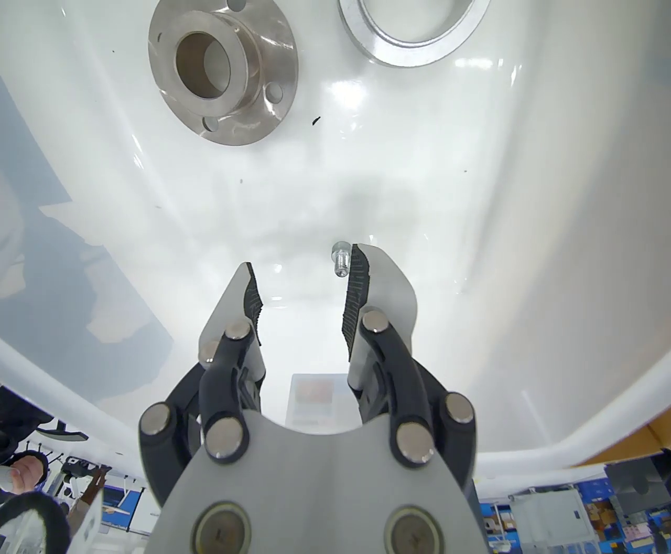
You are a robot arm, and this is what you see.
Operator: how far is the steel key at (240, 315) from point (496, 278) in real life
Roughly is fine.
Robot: no steel key in view
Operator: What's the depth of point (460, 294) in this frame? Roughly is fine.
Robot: 169 mm
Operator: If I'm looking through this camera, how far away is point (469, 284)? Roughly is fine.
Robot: 162 mm
